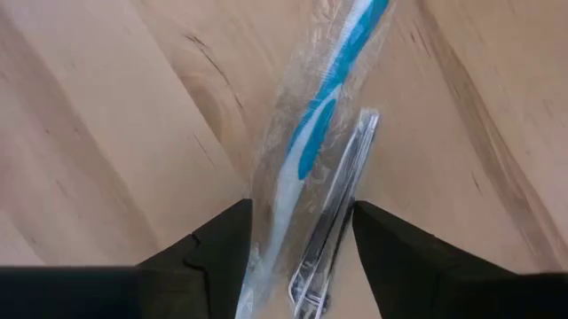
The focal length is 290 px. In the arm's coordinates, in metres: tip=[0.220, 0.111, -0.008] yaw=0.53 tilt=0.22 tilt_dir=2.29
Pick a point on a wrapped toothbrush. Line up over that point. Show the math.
Wrapped toothbrush: pixel (310, 150)
Going straight down, the gripper lands at: (308, 206)
Error right in the image ~ -0.001 m
Error up in the image ~ 0.022 m
Image right, in the arm's axes = (cos(yaw), sin(yaw)) = (cos(0.53), sin(0.53)) = (0.863, 0.506)
Image up, in the arm's axes = (-sin(yaw), cos(yaw)) = (-0.506, 0.863)
Move = error right * image right + error up * image up = -0.001 * (0.863, 0.506) + 0.022 * (-0.506, 0.863) = (-0.012, 0.018) m
Target = tip + move = (0.220, 0.111) + (-0.012, 0.018) = (0.208, 0.129) m
Distance to move = sqrt((-0.012)**2 + 0.018**2) = 0.022 m
Lined up before the move (within 0.02 m)? 0.022 >= 0.02, so no
